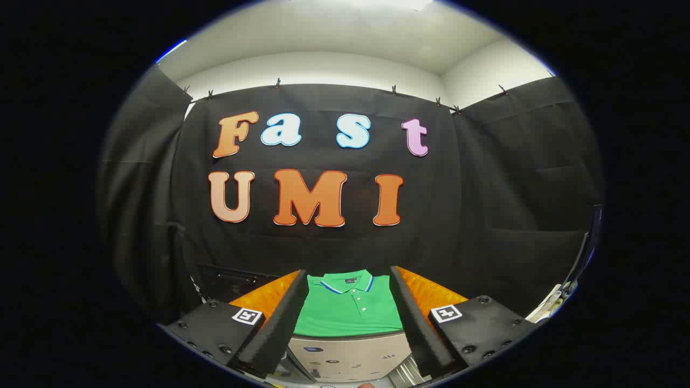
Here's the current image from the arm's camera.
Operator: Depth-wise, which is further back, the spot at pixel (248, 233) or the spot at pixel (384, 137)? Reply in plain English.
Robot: The spot at pixel (384, 137) sits farther back.
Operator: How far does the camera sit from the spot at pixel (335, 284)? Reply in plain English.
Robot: Maybe 0.488 metres.
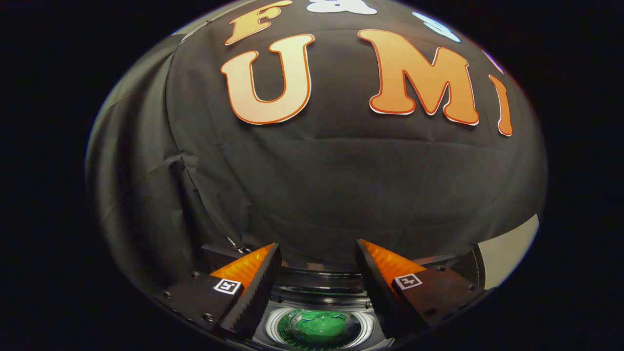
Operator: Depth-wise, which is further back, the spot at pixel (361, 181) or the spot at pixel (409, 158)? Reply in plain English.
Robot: The spot at pixel (361, 181) sits farther back.
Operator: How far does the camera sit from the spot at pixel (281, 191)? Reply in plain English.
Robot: Maybe 0.536 metres.
